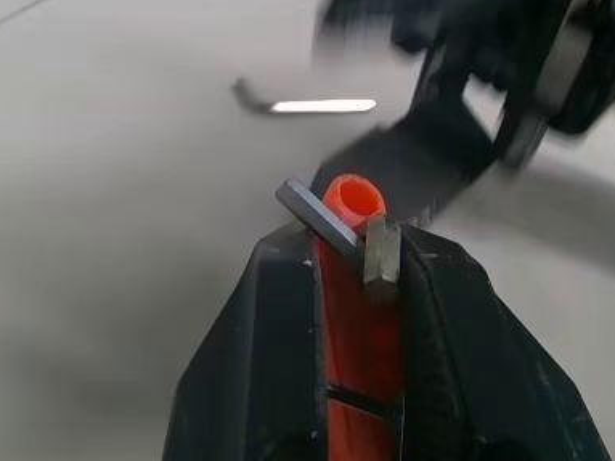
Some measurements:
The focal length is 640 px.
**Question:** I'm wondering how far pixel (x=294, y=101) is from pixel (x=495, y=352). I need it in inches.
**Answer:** Taking depth into account, pixel (x=495, y=352) and pixel (x=294, y=101) are 10.4 inches apart.

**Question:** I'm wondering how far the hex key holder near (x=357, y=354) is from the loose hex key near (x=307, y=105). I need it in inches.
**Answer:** Taking depth into account, the loose hex key near (x=307, y=105) and the hex key holder near (x=357, y=354) are 9.7 inches apart.

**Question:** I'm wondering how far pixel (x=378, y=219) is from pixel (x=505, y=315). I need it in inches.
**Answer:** Taking depth into account, pixel (x=505, y=315) and pixel (x=378, y=219) are 1.1 inches apart.

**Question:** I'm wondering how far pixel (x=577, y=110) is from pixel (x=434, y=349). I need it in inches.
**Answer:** Taking depth into account, pixel (x=434, y=349) and pixel (x=577, y=110) are 4.2 inches apart.

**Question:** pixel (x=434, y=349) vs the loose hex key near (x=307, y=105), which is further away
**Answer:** Ranking pixel (x=434, y=349) and the loose hex key near (x=307, y=105) by depth, the farther comes out as the loose hex key near (x=307, y=105).

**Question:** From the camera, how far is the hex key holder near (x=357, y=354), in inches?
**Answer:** The z-distance from the camera to the hex key holder near (x=357, y=354) is 3.4 inches.

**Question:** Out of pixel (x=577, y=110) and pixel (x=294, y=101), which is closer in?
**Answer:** Looking at pixel (x=577, y=110) and pixel (x=294, y=101), the camera sits closer to pixel (x=577, y=110).

